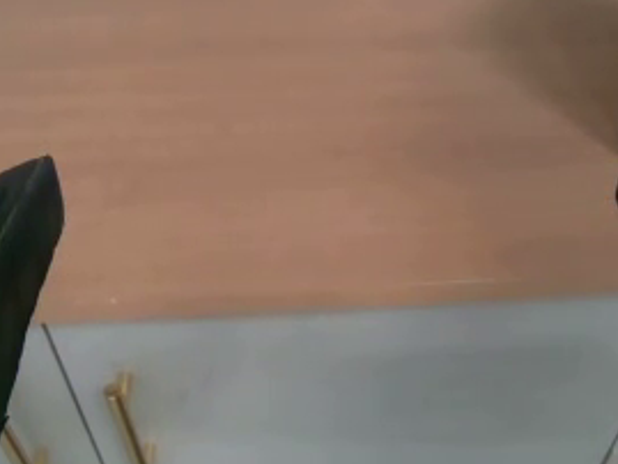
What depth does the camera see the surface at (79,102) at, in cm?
The surface at (79,102) sits about 53.6 cm away.
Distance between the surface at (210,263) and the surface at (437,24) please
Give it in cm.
Best guess: 30.7 cm.
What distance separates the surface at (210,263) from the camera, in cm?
About 42.4 cm.
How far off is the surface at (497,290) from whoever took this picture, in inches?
I'd estimate 16.2 in.
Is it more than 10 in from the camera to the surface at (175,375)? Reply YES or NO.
YES.
